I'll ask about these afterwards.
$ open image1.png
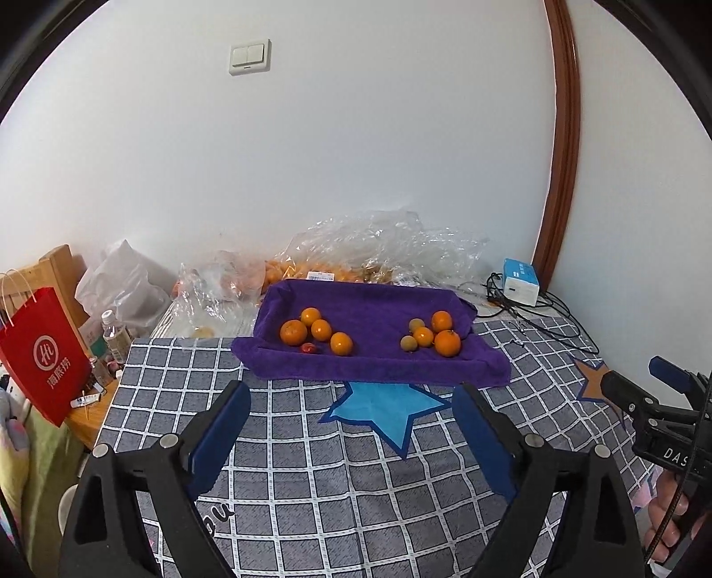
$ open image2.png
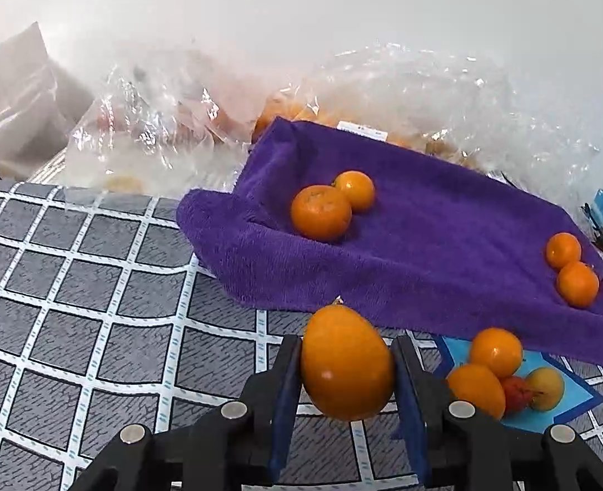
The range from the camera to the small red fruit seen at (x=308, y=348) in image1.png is 38.3 cm.
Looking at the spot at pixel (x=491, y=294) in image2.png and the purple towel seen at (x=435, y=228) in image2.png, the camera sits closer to the spot at pixel (x=491, y=294) in image2.png.
